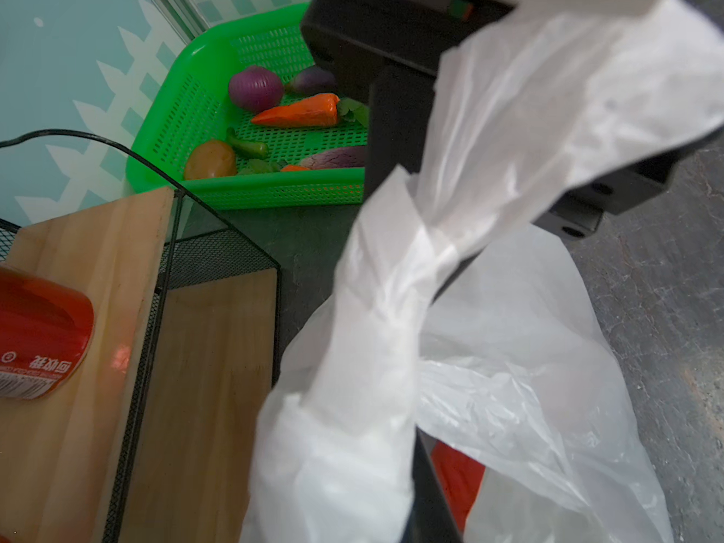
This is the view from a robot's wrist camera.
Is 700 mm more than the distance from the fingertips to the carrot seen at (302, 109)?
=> Yes.
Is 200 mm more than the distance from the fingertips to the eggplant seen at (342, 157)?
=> No.
